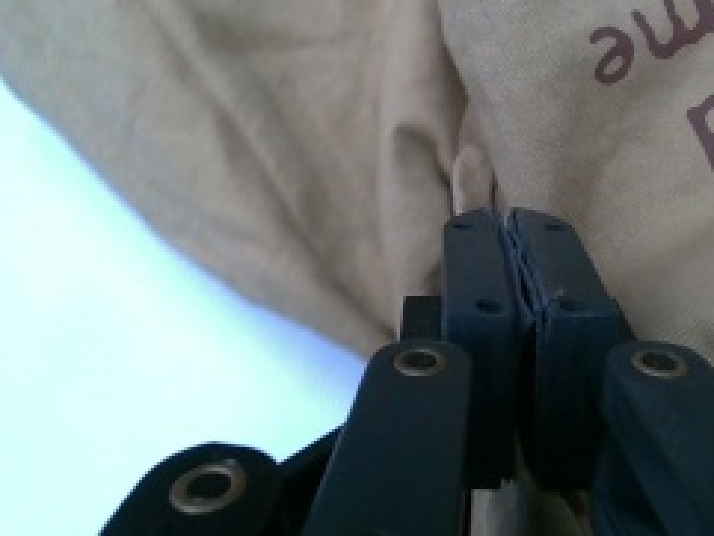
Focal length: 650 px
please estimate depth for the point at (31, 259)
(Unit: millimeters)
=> 189 mm.
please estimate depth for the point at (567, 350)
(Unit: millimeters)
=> 75 mm.
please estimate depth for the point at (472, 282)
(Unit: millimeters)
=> 84 mm.
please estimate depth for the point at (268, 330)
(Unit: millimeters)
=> 149 mm.
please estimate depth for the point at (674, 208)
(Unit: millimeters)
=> 101 mm.
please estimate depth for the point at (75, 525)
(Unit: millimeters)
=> 156 mm.
